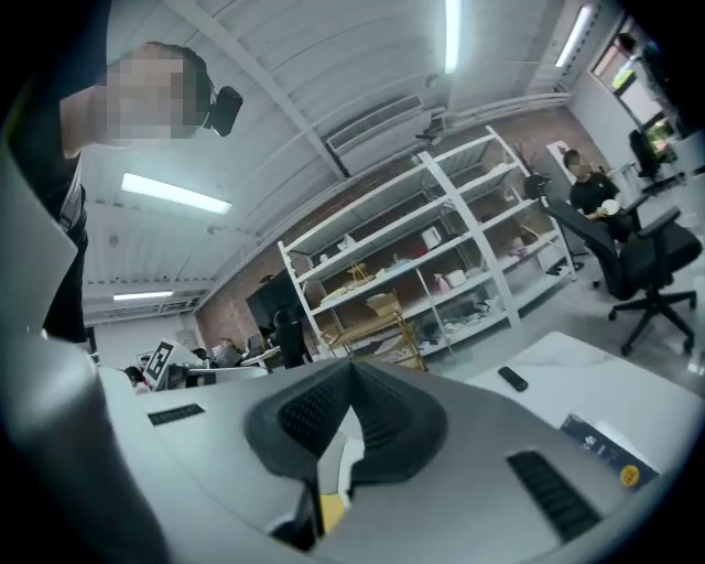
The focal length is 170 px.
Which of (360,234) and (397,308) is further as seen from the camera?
(360,234)

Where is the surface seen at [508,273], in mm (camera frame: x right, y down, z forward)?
(1981, -74, 1667)

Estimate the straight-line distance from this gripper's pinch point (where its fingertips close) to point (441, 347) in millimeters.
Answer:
1660

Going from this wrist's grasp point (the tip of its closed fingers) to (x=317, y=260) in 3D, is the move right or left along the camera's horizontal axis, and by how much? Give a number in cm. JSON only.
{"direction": "left", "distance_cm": 52.0}

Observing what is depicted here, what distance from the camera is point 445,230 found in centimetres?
192.0

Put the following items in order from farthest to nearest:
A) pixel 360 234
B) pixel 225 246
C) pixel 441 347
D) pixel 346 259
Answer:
pixel 225 246 → pixel 360 234 → pixel 346 259 → pixel 441 347

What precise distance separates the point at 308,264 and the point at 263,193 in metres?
1.271

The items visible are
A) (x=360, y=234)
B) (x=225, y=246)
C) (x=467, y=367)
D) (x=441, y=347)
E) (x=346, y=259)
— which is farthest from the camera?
(x=225, y=246)

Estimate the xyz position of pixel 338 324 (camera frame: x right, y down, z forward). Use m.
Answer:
(-0.202, 0.652, 2.367)

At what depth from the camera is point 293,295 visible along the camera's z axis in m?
2.210

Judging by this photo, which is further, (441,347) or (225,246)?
(225,246)

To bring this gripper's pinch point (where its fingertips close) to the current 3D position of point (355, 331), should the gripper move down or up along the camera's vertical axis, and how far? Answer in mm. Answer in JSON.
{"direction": "down", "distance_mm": 424}

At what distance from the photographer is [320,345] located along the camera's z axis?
8.408 feet

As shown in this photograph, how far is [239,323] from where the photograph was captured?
3.228 m

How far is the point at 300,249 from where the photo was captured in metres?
2.109

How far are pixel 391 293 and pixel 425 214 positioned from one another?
0.885 metres

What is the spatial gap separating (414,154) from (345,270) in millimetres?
1998

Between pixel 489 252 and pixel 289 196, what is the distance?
9.185 ft

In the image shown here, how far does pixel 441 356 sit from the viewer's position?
4.829 feet

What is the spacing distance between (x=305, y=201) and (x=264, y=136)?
144.8 centimetres

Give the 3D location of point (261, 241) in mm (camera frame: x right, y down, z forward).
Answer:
(-1650, -686, 2771)

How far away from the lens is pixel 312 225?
2571 mm

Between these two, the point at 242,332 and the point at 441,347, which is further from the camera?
the point at 242,332

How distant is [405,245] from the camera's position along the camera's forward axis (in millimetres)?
2078

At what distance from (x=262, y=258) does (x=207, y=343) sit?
3.551 meters

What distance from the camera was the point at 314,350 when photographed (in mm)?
2595

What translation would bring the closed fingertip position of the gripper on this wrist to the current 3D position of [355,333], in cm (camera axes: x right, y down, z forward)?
(3.0, 42.1, 132.3)
